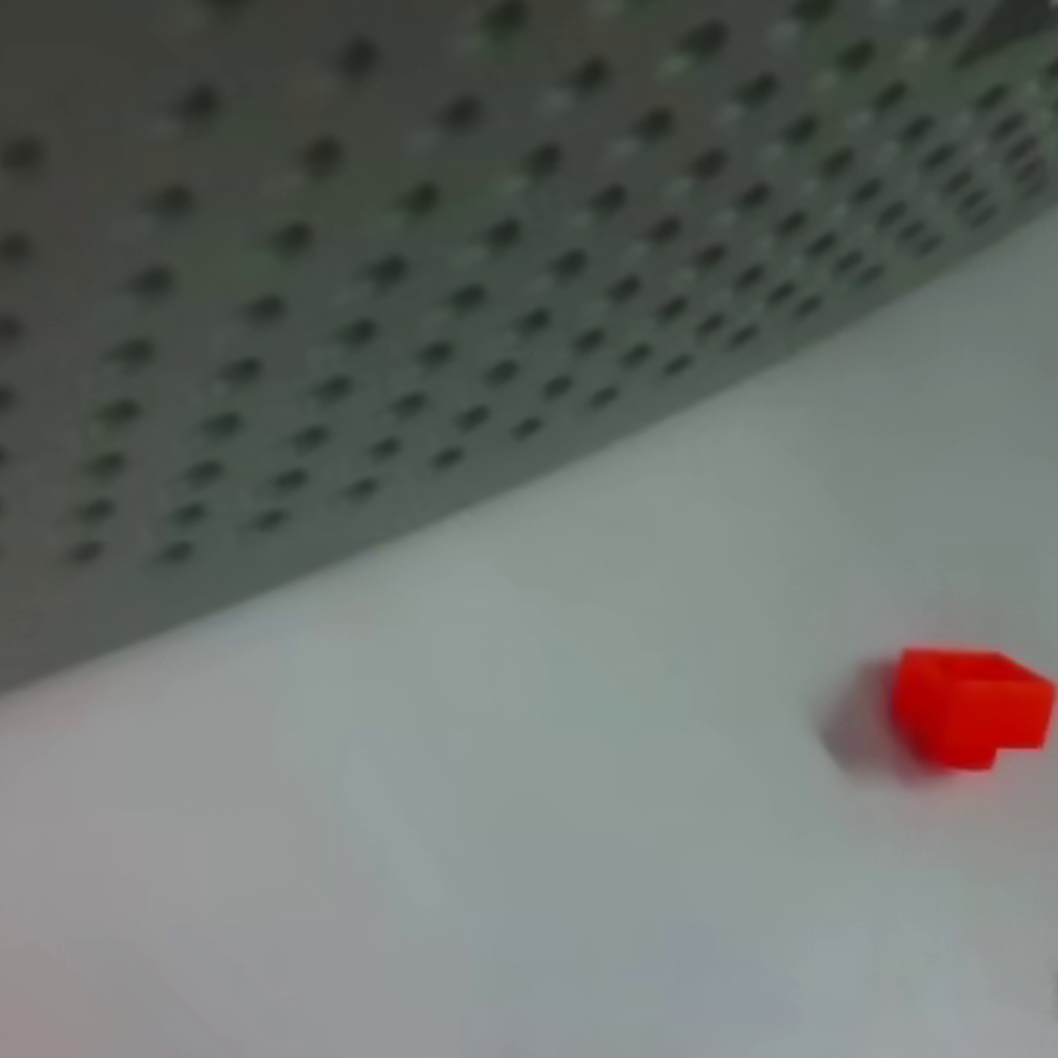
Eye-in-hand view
Input: Suppose the red block near (968, 708) moved straight down the image without any sideways drift. Would it end up in the left half of the frame?
Output: no
Input: With the camera held level facing north, which way from centre lies the red block near (968, 708), west or east?
Output: east
